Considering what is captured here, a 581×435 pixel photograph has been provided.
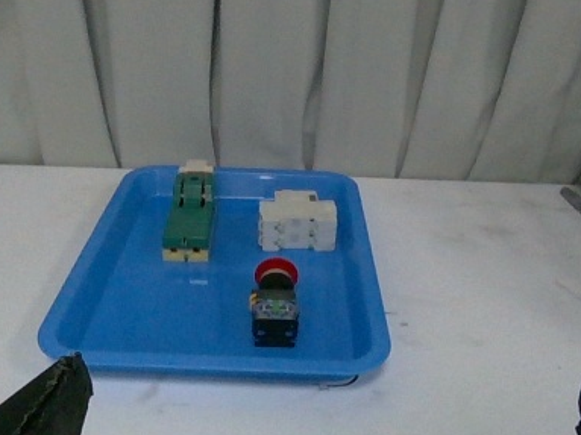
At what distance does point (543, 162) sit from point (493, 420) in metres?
0.415

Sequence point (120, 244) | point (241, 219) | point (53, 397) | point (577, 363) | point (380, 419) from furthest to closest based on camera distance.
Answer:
point (241, 219)
point (120, 244)
point (577, 363)
point (380, 419)
point (53, 397)

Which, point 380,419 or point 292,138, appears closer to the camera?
point 380,419

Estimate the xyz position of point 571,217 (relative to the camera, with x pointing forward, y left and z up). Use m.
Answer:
(0.735, -0.336, 0.000)

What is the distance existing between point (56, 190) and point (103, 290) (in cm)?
22.7

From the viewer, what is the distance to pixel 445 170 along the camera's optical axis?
76.7cm

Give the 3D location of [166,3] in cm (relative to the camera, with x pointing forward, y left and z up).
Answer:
(64.1, 13.2, 22.6)

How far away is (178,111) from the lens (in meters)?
0.711

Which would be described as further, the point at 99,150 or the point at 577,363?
the point at 99,150

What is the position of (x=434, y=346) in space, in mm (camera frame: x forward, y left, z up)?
(511, -121, -109)

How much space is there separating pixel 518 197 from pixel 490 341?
12.26 inches

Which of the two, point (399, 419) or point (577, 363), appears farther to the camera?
point (577, 363)

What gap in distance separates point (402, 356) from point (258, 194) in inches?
11.53

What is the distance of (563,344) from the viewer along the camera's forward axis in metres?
0.523

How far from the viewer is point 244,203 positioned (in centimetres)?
70.9

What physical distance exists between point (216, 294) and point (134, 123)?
27.5cm

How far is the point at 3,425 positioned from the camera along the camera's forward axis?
0.253 feet

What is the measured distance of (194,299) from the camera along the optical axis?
544 mm

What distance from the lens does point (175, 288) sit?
55.5 centimetres

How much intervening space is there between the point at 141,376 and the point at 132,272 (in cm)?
14.1

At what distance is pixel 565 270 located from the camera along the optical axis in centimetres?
62.8

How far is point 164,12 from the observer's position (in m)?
0.645

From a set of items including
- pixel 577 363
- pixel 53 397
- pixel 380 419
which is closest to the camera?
pixel 53 397
